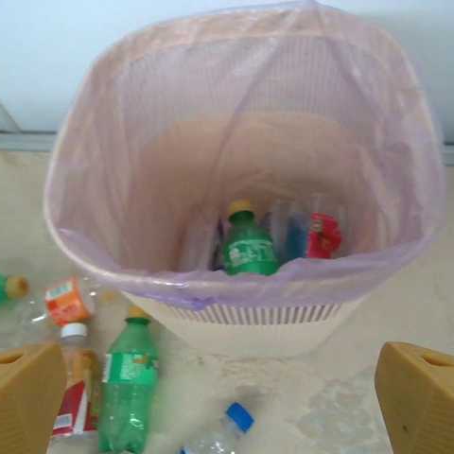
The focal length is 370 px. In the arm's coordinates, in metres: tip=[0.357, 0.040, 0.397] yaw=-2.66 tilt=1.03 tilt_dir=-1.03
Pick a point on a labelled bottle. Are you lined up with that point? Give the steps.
Labelled bottle: pixel (131, 358)
Where the gripper would land if it went straight down: (254, 436)
Gap right in the image ≈ -0.133 m
Gap up in the image ≈ 0.073 m
Image right, in the arm's axes = (cos(yaw), sin(yaw)) = (cos(-2.66), sin(-2.66)) = (-0.886, -0.463)
Image up, in the arm's axes = (-sin(yaw), cos(yaw)) = (0.463, -0.886)
Move = gap right × image right + gap up × image up = -0.133 × (-0.886, -0.463) + 0.073 × (0.463, -0.886) = (0.152, -0.003) m
Goal = tip + move = (0.357, 0.040) + (0.152, -0.003) = (0.509, 0.037) m
Distance to move = √(0.152² + (-0.003)²) = 0.152 m
Lined up (within 0.02 m)? 0.152 ≥ 0.02, so no
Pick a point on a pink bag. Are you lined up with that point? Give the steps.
Pink bag: pixel (264, 104)
Where the gripper would land if it went straight down: (254, 436)
Gap right in the image ≈ 0.028 m
Gap up in the image ≈ 0.285 m
Image right, in the arm's axes = (cos(yaw), sin(yaw)) = (cos(-2.66), sin(-2.66)) = (-0.886, -0.463)
Image up, in the arm's axes = (-sin(yaw), cos(yaw)) = (0.463, -0.886)
Move = gap right × image right + gap up × image up = 0.028 × (-0.886, -0.463) + 0.285 × (0.463, -0.886) = (0.107, -0.265) m
Goal = tip + move = (0.357, 0.040) + (0.107, -0.265) = (0.464, -0.225) m
Distance to move = √(0.107² + (-0.265)²) = 0.286 m
Lined up (within 0.02 m)? 0.286 ≥ 0.02, so no
